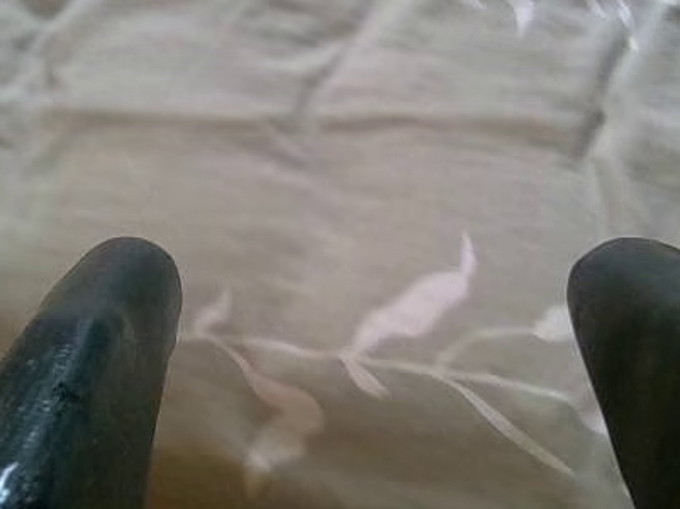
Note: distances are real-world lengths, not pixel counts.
Q1. How far do you reckon the spot at (418,78) is from the spot at (641,153)?
A1. Straight line: 0.107 metres.

Q2. I need to know: is the spot at (457,270) over 0.2 metres from the camera? Yes or no?
A2. yes

Q3. Where along the depth axis is the spot at (418,78), counting from the camera?
A3. Its depth is about 0.323 metres.

Q4. How far do you reckon the spot at (217,27) is from the spot at (614,109)?
A4. Around 0.193 metres.

Q5. How far off is the spot at (21,43) from whoever took this picture?
A5. Estimated at 0.325 metres.

Q6. The spot at (457,270) to the spot at (21,43), how far?
A6. Somewhere around 0.234 metres.

